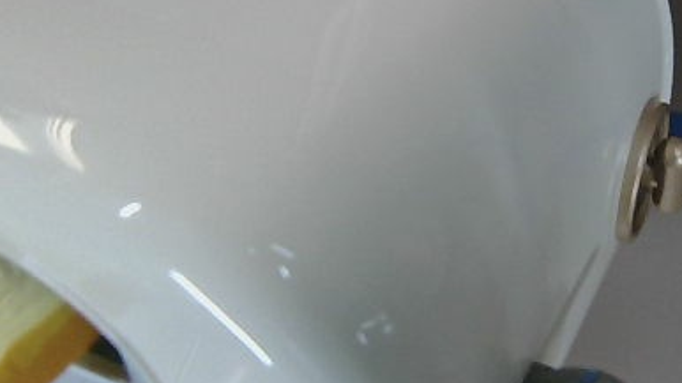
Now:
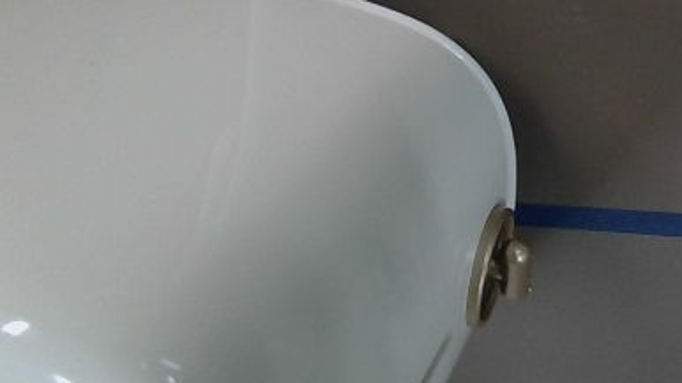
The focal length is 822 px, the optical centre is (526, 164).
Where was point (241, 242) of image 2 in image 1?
[365, 115]
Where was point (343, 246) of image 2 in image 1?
[484, 129]
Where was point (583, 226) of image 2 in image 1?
out of view
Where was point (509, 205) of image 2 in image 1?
[665, 100]
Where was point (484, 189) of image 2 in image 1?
[638, 79]
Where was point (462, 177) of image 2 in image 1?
[617, 65]
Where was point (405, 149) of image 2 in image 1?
[554, 24]
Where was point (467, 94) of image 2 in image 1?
out of view
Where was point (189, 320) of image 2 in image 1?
[304, 201]
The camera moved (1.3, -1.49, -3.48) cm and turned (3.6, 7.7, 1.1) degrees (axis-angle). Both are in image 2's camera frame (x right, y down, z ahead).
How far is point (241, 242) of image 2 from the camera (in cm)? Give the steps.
Match in image 1: (365, 115)
Lens distortion: small
With the camera's turn undone = (365, 115) rotated by (-3.6, -7.7, -1.1) degrees = (246, 170)
Disparity in y = 170 − 242 = -72 px
Pixels from centre = 170 − 164 = 6 px
Depth = (focal length × move down − pixels from centre × move ahead) / disparity = (822 × (-1.49) − 6 × (-3.48)) / (-72) = (-1224.78 − (-20.88)) / (-72) = -1203.9 / (-72) = 16.7 cm
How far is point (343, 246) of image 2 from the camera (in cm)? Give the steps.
Match in image 1: (484, 129)
Lens distortion: small
With the camera's turn undone = (484, 129) rotated by (-3.6, -7.7, -1.1) degrees = (372, 182)
Disparity in y = 182 − 246 = -64 px
Pixels from centre = 182 − 164 = 18 px
Depth = (focal length × move down − pixels from centre × move ahead) / disparity = (822 × (-1.49) − 18 × (-3.48)) / (-64) = (-1224.78 − (-62.64)) / (-64) = -1162.14 / (-64) = 18.2 cm
